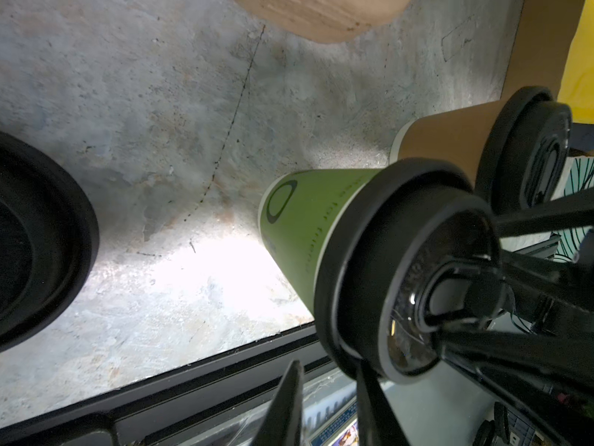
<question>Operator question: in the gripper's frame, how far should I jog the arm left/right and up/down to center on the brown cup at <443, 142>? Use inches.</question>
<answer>It's 3.4 inches to the right and 2.4 inches up.</answer>
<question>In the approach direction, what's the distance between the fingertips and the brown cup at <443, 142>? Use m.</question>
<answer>Around 0.122 metres forward.</answer>
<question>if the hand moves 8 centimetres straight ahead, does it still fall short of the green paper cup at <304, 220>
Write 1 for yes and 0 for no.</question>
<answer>0</answer>
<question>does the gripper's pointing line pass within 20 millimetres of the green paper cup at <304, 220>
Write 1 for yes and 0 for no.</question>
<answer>0</answer>
